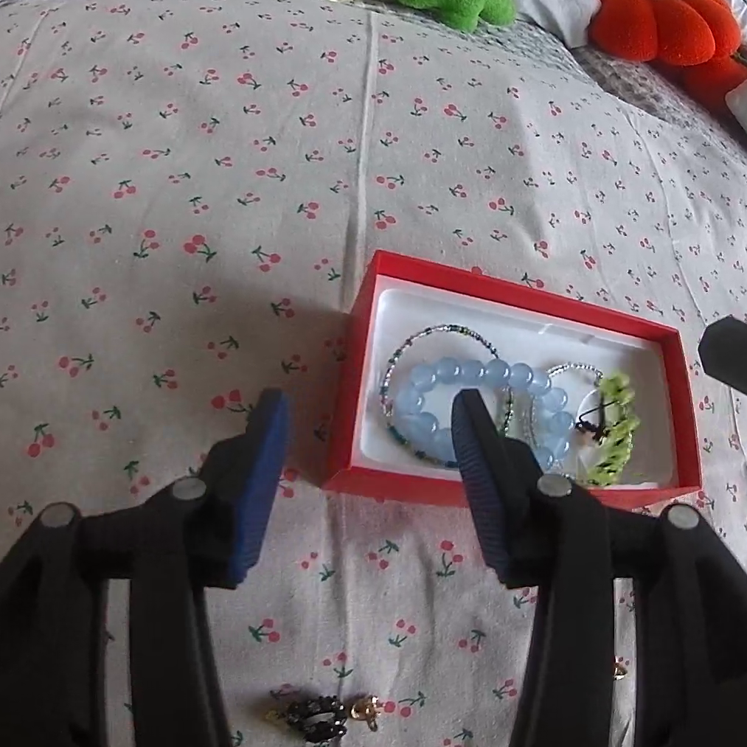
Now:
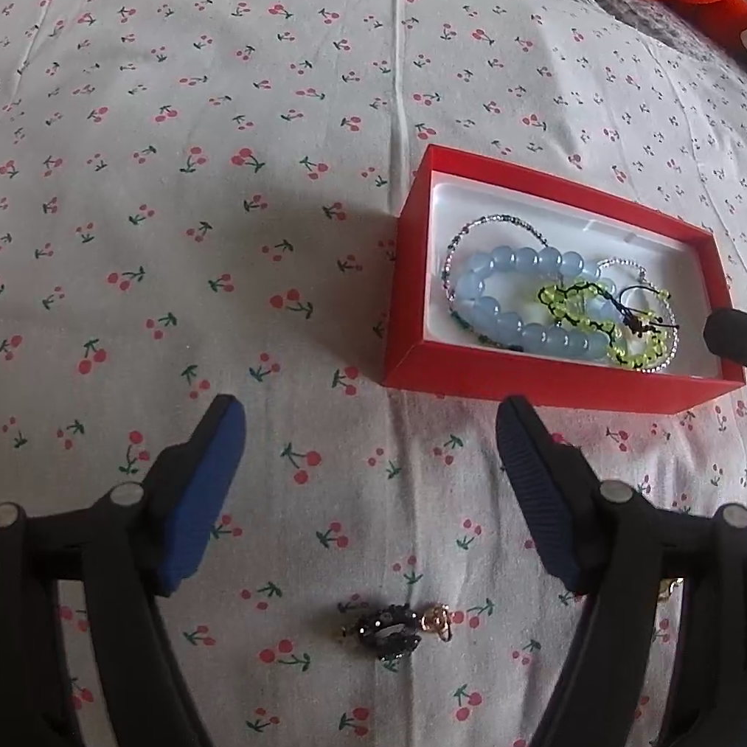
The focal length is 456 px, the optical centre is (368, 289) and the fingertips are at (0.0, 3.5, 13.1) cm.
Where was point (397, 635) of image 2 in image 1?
[324, 724]
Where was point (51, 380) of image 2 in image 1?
[3, 459]
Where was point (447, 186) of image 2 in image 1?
[394, 293]
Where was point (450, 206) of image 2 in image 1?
[396, 313]
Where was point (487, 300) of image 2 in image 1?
[426, 416]
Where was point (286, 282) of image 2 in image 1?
[229, 381]
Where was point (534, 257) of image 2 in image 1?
[480, 370]
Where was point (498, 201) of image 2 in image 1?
[448, 307]
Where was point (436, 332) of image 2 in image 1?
[368, 450]
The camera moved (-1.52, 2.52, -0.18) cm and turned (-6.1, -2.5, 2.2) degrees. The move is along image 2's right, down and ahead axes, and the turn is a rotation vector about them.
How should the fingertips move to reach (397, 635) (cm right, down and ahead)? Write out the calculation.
In image 1: (324, 724)
Lens distortion: too large to triangulate
Depth ≈ 13.1 cm
Right of the camera ≈ 1.1 cm
Down from the camera ≈ 12.7 cm
From the fingertips = (right, down, depth) − fingertips = (1.1, 12.7, 13.1) − (0.0, 3.5, 13.1) = (1.1, 9.2, 0.0) cm
Between the fingers? no
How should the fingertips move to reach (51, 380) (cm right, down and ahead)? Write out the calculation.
In image 1: (3, 459)
Lens distortion: too large to triangulate
Depth ≈ 15.5 cm
Right of the camera ≈ -13.3 cm
Down from the camera ≈ 3.9 cm
From the fingertips = (right, down, depth) − fingertips = (-13.3, 3.9, 15.5) − (0.0, 3.5, 13.1) = (-13.3, 0.4, 2.4) cm
Between the fingers? no
